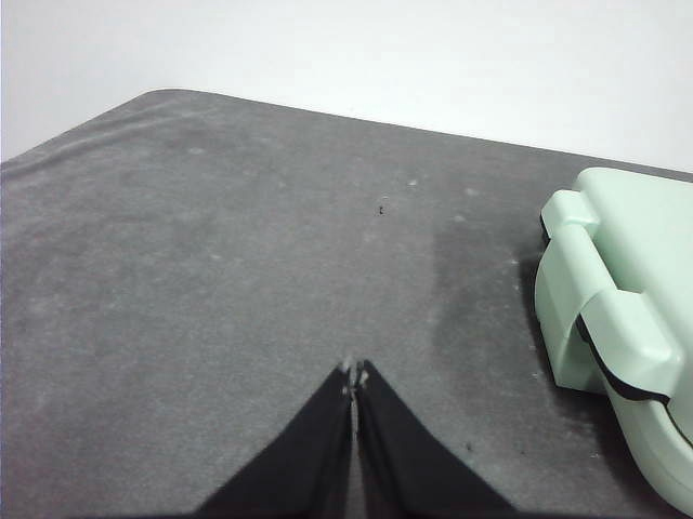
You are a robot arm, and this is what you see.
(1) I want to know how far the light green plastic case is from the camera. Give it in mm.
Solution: 263
